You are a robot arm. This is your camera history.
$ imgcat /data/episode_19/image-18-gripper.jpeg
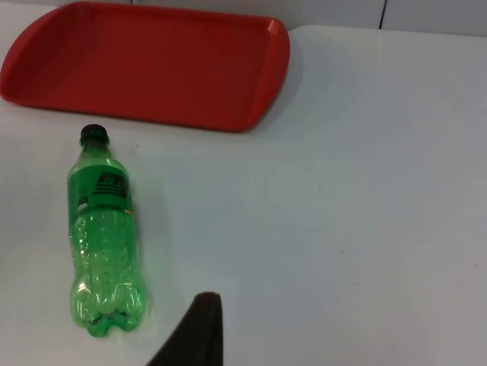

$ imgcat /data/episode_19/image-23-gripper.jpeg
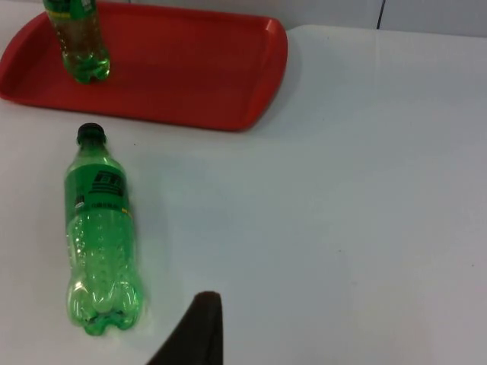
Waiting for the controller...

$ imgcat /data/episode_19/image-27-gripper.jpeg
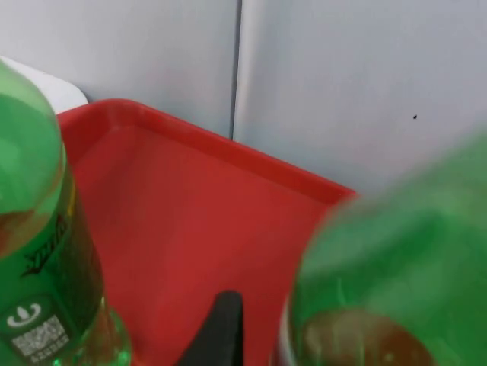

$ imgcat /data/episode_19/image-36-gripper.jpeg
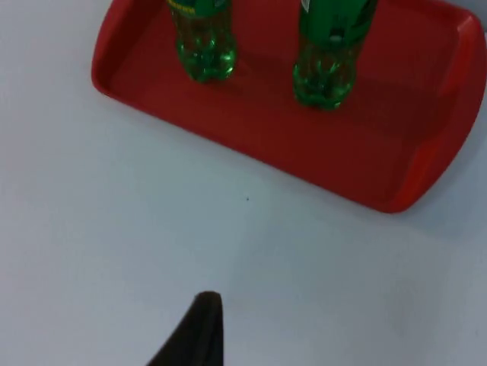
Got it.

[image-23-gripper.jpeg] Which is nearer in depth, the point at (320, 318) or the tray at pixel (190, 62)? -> the point at (320, 318)
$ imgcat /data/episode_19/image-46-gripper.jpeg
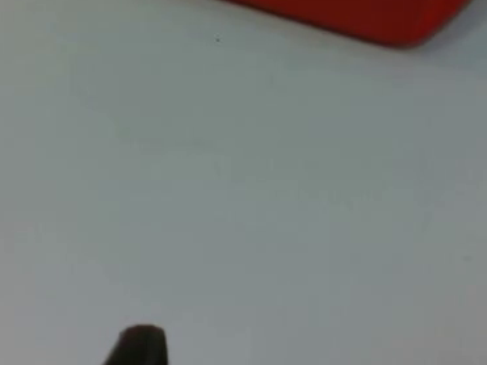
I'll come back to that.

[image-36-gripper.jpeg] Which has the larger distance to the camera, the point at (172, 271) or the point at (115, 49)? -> the point at (115, 49)
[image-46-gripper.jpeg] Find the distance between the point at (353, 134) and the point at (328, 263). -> 10.1 cm
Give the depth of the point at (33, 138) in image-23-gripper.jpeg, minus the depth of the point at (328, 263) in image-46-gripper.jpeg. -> 10.8 cm
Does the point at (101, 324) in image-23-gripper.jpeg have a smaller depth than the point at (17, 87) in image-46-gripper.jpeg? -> yes
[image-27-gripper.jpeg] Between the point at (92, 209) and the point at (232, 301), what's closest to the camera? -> the point at (232, 301)
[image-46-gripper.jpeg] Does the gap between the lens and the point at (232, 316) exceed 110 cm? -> no
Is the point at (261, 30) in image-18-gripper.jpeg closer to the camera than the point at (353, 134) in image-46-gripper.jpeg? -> no
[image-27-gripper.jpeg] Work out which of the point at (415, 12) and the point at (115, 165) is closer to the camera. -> the point at (415, 12)
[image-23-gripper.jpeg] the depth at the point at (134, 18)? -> 73.7 cm
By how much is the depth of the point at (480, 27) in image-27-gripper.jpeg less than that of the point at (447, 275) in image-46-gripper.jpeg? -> 25.6 cm
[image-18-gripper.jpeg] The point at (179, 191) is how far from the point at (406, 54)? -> 39.9 cm
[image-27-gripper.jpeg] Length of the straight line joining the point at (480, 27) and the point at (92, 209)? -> 23.1 cm
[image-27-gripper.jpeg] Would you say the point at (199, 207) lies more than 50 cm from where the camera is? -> no
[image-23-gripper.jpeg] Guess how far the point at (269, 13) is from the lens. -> 73.0 cm
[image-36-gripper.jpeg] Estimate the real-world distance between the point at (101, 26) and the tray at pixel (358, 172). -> 30.4 cm
